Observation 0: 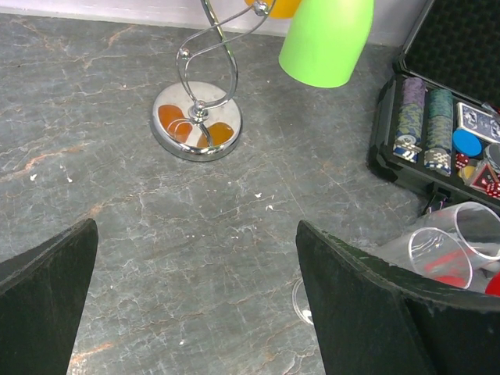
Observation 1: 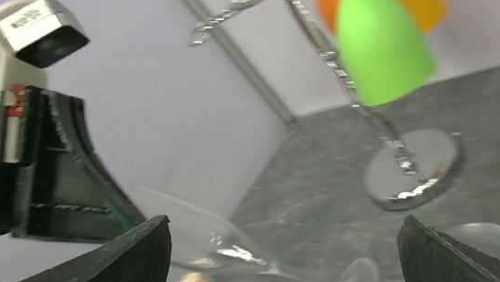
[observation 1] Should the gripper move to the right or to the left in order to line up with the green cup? right
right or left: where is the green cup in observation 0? right
